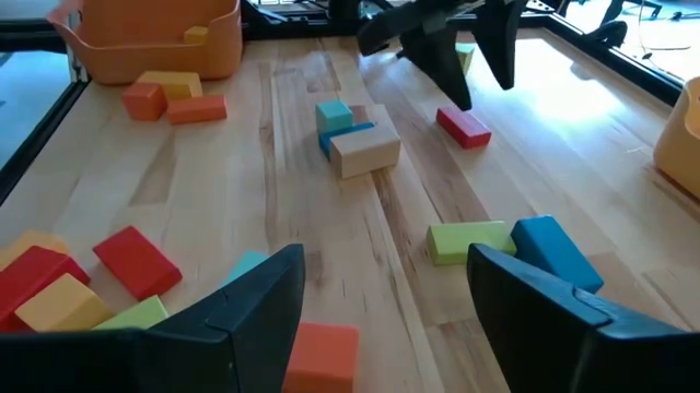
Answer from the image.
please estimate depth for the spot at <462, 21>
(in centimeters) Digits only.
60.8
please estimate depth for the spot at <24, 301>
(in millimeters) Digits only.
204
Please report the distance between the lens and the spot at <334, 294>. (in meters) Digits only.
0.246
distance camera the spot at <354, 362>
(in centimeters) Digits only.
19.0
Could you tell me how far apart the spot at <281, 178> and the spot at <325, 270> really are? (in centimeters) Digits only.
10.9
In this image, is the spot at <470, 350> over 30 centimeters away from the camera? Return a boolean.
False
